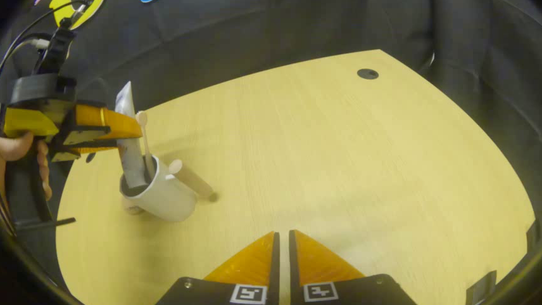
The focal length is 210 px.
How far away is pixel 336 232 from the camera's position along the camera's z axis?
0.733ft

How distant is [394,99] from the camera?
352mm

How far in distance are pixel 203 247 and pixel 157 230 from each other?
0.308 ft

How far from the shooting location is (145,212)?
0.297m

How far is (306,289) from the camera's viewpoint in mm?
72

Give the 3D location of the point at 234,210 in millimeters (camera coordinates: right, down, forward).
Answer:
(-52, 93, 274)

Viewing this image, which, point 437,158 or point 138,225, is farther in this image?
point 138,225

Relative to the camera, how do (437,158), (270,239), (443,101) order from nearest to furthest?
(270,239)
(437,158)
(443,101)

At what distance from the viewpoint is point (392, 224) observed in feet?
0.684

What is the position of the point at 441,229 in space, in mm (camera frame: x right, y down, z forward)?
(220, 121, 178)

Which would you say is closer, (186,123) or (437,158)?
(437,158)

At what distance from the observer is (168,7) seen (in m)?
0.366

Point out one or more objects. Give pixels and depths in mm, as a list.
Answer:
- white cup [163, 198]: 234 mm

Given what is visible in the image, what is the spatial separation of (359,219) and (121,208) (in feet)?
1.353

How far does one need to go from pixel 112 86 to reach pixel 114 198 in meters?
0.467

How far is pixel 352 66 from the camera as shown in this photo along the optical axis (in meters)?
0.469

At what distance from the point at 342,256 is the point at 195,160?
0.298m

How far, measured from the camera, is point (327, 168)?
0.288 metres
